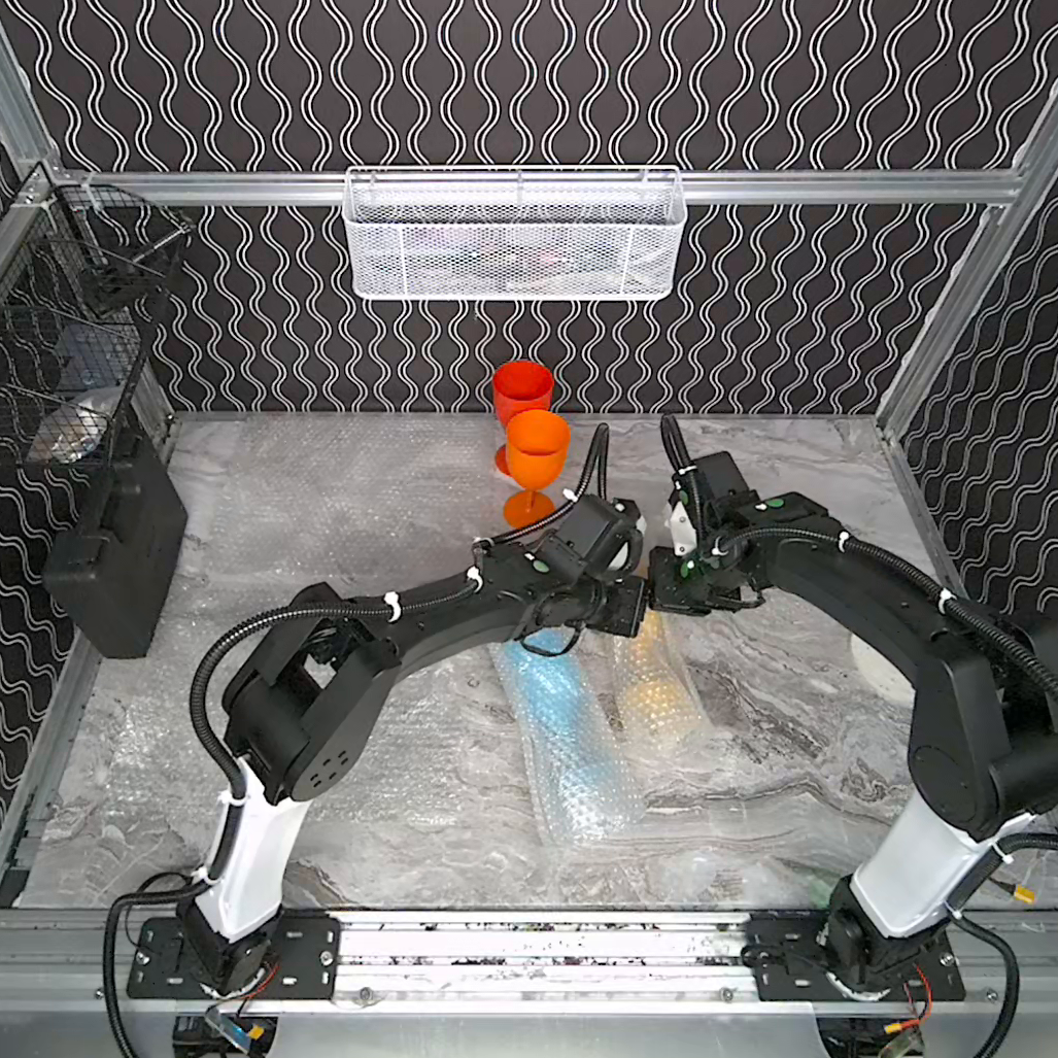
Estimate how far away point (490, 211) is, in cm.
60.4
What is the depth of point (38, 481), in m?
0.948
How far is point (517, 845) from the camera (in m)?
0.832
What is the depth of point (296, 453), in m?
1.182
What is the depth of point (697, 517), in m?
0.767
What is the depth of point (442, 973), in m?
0.760
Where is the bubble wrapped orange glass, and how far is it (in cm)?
(448, 773), 87.8 cm
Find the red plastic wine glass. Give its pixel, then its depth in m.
(520, 385), 1.074 m
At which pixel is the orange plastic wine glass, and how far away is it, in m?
(538, 440), 1.027 m
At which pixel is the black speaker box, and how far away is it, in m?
(112, 574), 0.830 m
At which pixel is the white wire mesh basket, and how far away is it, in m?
(451, 233), 0.610 m
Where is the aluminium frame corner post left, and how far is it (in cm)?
(2, 74), 83.0 cm
